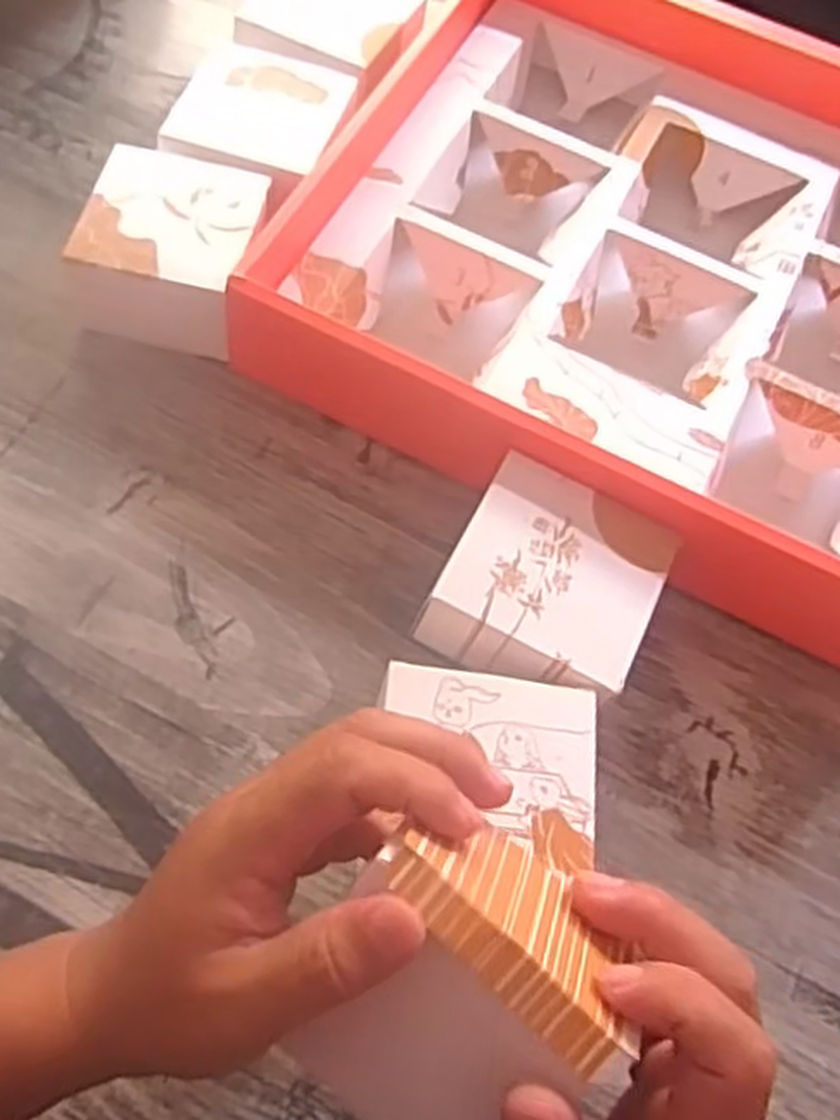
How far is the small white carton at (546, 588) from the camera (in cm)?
45.0
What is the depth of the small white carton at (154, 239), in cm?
52.5
